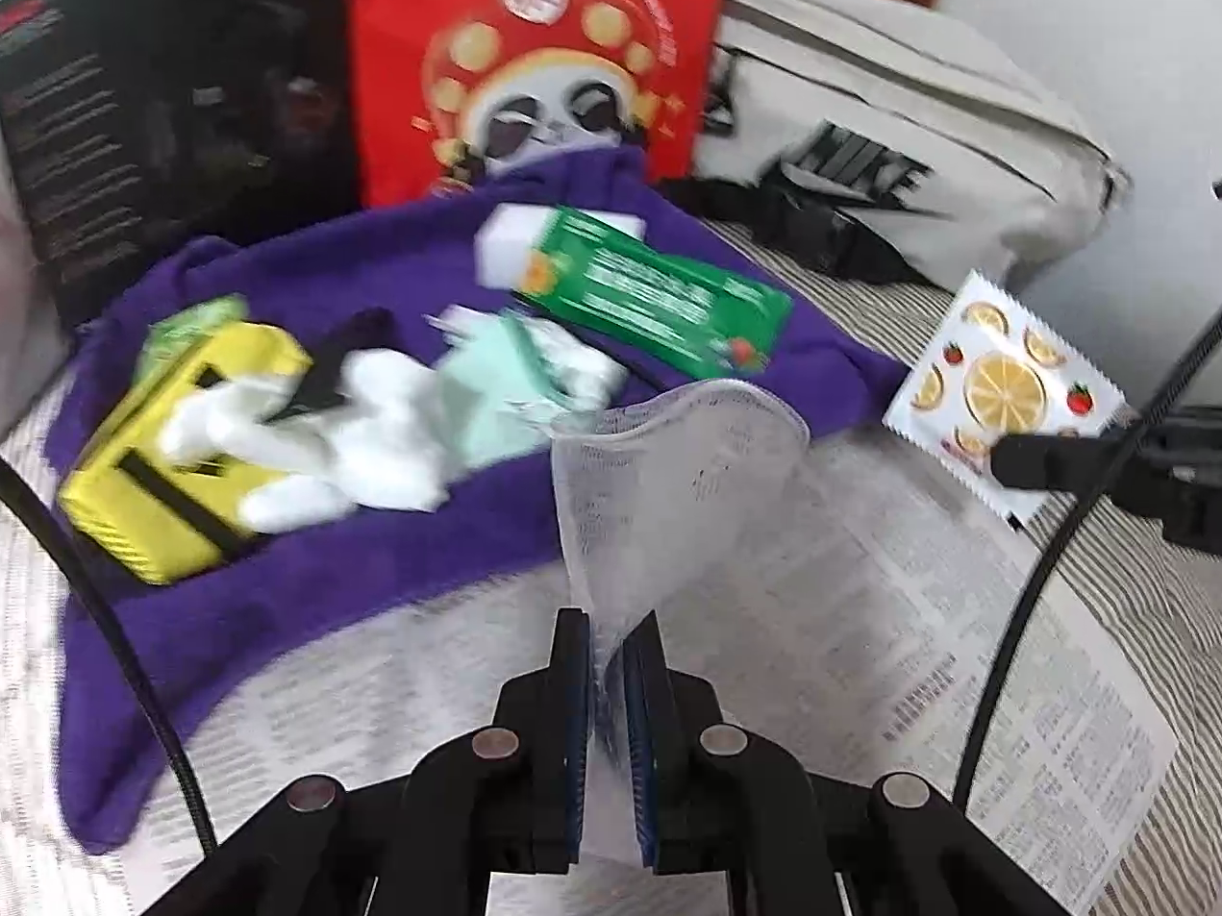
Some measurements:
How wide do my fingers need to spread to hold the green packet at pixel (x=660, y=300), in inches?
Roughly 1.9 in.

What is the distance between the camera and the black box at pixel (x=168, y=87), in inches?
Estimated at 7.5 in.

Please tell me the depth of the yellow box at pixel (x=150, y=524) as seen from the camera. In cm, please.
The yellow box at pixel (x=150, y=524) sits about 15.6 cm away.

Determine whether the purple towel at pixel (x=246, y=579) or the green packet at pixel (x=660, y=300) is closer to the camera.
The closer one is the purple towel.

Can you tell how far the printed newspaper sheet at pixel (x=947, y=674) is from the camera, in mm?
Roughly 185 mm.

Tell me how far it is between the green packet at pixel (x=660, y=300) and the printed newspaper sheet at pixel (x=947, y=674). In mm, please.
Estimated: 204 mm.

